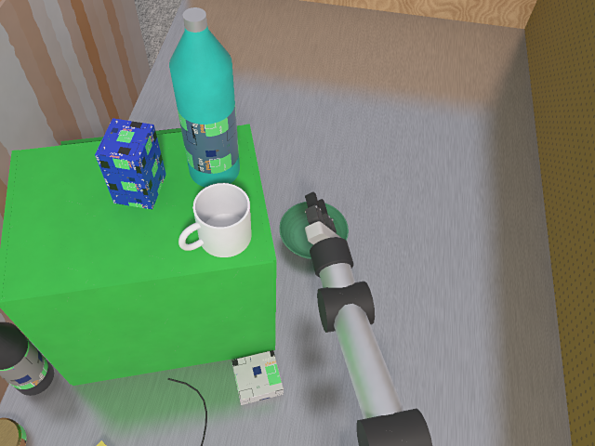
Which object lies further away from the lens, the box located at (257, 377) or the bottle located at (205, 102)? The box
Based on this photo, what's the distance between the mug located at (219, 214) and point (584, 399)? 79 centimetres
What's nearer the camera in this picture, the mug located at (219, 214) or point (72, 135)? The mug located at (219, 214)
If I'm looking through this camera, how far away is point (297, 208)? 138 centimetres
Let me check the distance from the bottle located at (205, 102) to the box located at (257, 377). 59 centimetres
Distance between point (375, 439) and point (258, 312) please 36 centimetres
